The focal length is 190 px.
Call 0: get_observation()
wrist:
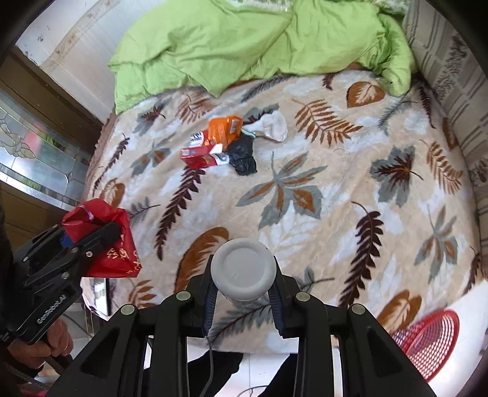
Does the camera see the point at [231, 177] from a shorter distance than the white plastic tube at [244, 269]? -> no
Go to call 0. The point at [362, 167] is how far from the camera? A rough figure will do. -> 0.30 metres
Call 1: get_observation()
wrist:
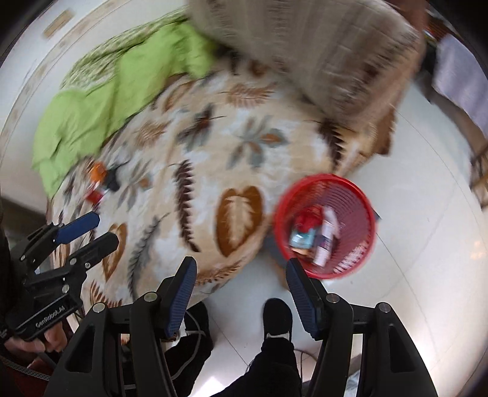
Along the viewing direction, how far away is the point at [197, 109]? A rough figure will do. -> 0.52 metres
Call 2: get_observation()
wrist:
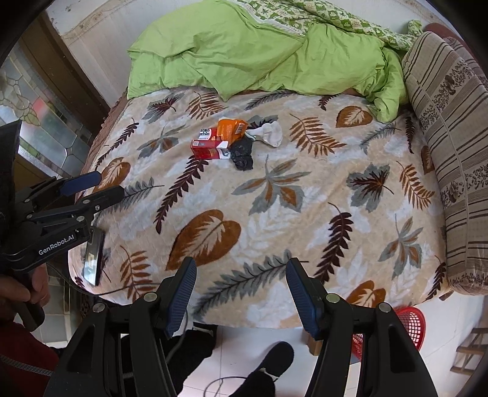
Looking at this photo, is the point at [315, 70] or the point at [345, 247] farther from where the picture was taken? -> the point at [315, 70]
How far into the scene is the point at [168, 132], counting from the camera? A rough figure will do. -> 0.51 metres
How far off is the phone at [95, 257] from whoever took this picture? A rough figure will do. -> 0.39 metres
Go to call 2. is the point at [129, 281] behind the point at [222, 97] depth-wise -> no
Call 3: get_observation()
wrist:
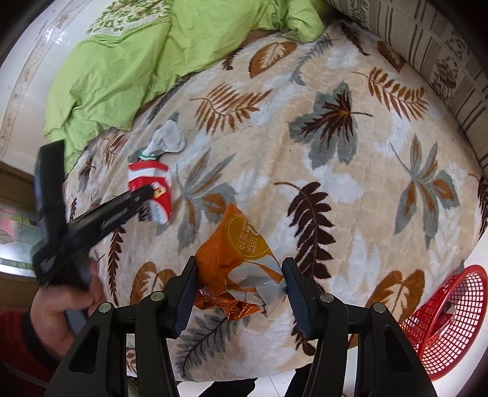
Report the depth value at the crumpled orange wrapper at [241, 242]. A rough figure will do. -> 0.11 metres
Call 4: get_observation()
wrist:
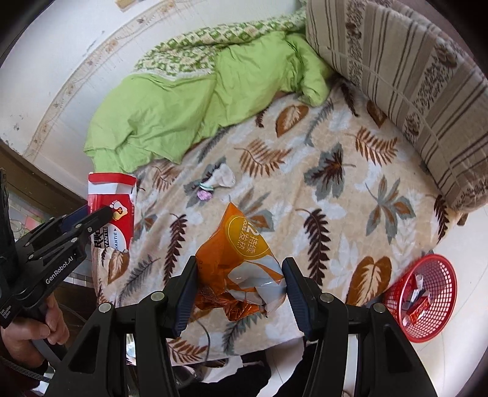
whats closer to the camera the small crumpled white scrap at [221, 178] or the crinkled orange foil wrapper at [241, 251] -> the crinkled orange foil wrapper
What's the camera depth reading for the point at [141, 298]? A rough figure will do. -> 0.46 metres
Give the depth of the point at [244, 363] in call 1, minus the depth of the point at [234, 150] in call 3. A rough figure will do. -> 0.34 metres
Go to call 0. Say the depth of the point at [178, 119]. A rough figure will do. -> 0.47 metres
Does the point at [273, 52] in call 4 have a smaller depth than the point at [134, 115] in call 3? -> no
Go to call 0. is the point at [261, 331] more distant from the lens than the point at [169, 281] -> no
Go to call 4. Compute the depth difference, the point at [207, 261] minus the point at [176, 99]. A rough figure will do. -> -0.43 metres
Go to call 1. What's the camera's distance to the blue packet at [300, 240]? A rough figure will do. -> 0.46 metres
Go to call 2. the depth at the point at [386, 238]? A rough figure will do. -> 0.33 metres
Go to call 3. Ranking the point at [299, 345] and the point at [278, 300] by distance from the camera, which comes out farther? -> the point at [299, 345]
